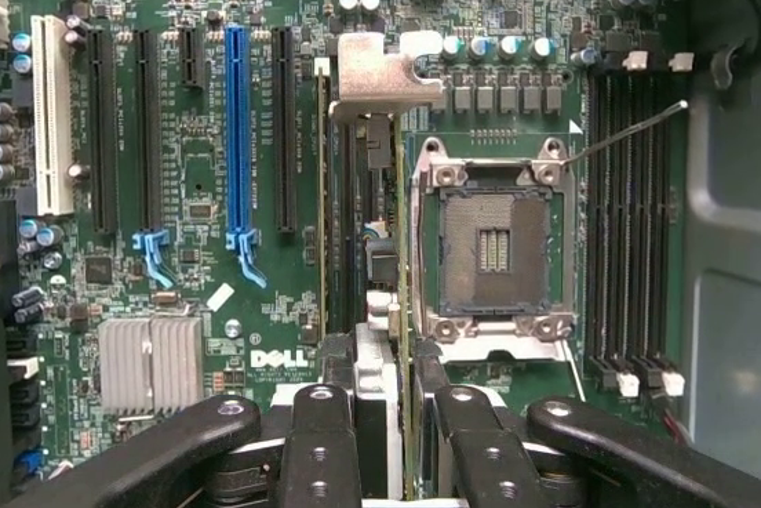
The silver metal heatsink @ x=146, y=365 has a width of 1.8 inches.
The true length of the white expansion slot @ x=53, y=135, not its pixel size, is 3.4 inches.
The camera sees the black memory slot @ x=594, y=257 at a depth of 9.8 inches.
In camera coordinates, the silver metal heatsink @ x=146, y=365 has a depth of 9.6 inches.
